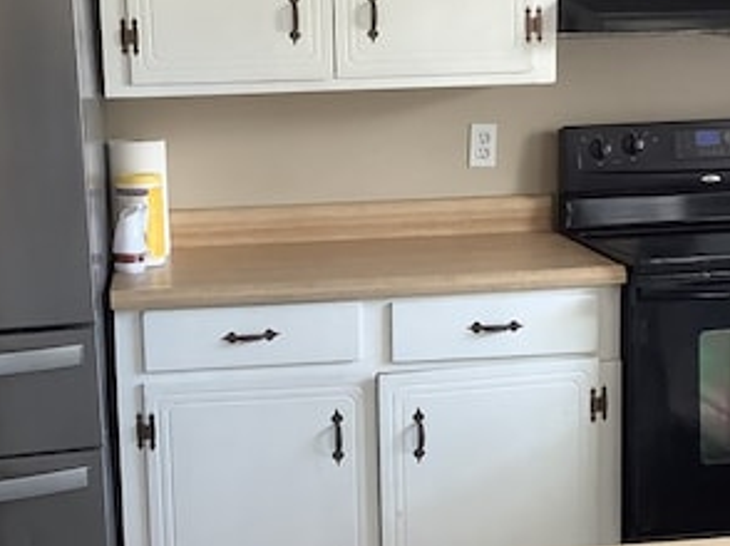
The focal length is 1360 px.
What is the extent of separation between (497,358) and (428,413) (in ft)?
0.63

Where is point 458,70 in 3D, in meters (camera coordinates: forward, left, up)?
(3.13, -0.21, 0.47)

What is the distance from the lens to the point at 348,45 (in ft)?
10.2

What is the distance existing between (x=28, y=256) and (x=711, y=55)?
72.9 inches

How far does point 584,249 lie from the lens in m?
3.20

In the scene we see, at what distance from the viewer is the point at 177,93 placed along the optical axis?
3.06 m

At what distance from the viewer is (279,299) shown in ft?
9.33

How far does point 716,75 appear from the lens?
3528mm

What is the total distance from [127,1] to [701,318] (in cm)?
144

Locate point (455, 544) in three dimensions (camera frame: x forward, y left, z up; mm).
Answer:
(2997, -200, -599)

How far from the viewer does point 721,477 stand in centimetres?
298

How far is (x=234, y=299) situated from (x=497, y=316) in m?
0.57

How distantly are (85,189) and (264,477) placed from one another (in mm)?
729

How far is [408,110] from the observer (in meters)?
3.44

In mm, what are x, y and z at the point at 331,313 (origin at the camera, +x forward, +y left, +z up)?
(2882, 71, -87)

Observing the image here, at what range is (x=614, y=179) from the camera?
345 centimetres

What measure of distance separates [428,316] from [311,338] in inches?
10.0

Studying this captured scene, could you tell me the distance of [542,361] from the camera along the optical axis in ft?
9.70
